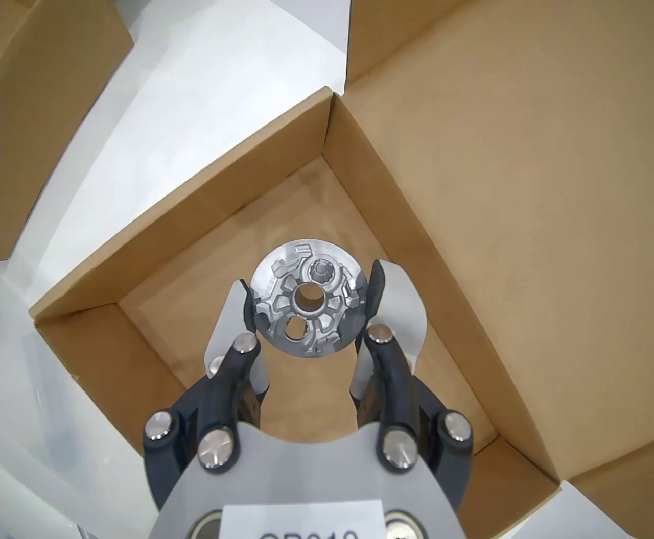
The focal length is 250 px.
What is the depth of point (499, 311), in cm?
14.5
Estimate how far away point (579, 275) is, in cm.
13.0
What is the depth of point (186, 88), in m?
0.189
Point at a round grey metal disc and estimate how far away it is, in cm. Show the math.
Location: (278, 307)
Opposite edges: (308, 239), (308, 358)
Size in pixels = 358 − 239 = 119 px
True size ≈ 5.9 cm
Depth = focal length × true size / size in pixels = 250 × 5.9 / 119 = 12.4 cm
